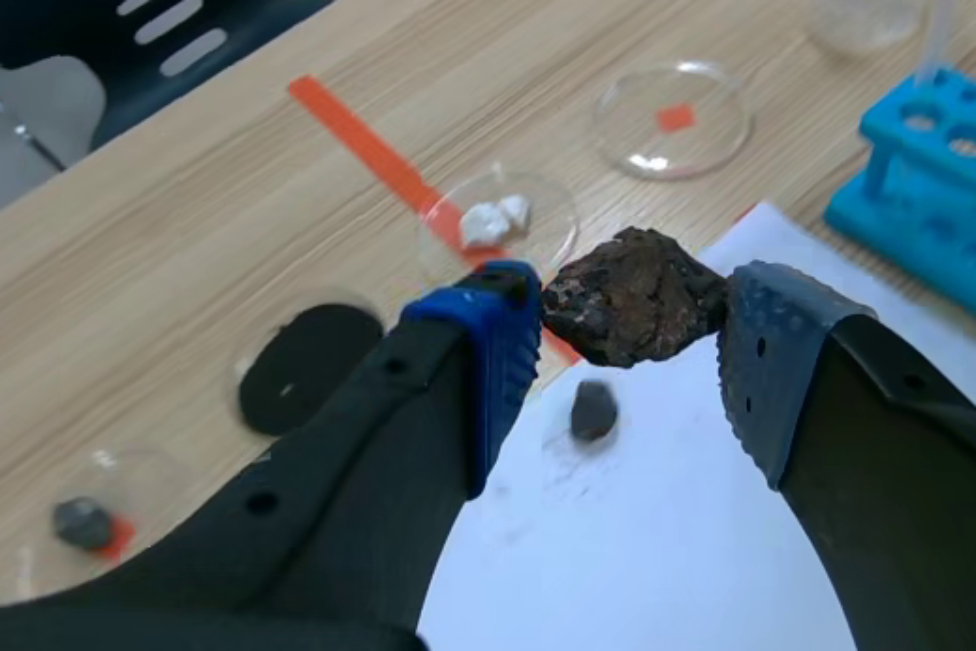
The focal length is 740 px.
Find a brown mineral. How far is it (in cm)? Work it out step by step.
Position in the image: (632, 298)
Endpoints: (600, 245), (668, 358)
Size in pixels = √((668 − 600)² + (358 − 245)²) = 132 px
Real size ≈ 2.6 cm
Depth = focal length × real size ÷ size in pixels = 740 × 2.6 ÷ 132 = 14.6 cm
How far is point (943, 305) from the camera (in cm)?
34.0
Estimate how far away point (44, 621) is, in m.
0.053
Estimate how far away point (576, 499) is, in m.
0.320
